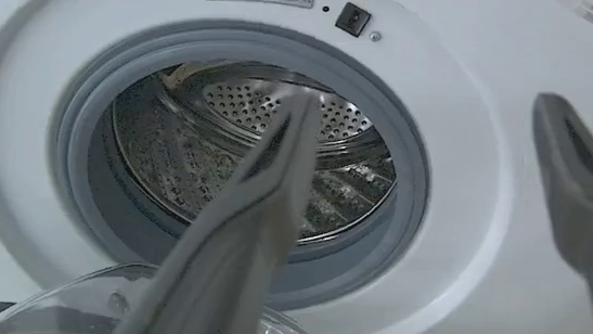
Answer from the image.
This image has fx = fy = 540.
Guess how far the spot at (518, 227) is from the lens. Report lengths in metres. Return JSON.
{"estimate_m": 0.491}
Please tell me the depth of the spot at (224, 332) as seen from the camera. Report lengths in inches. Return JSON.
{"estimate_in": 2.9}
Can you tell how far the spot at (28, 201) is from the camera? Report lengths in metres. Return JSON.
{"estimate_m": 0.579}
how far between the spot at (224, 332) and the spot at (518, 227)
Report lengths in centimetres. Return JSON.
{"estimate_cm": 47.1}
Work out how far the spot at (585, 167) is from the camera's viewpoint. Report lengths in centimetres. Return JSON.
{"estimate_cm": 8.4}
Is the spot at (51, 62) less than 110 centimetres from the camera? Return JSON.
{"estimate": true}
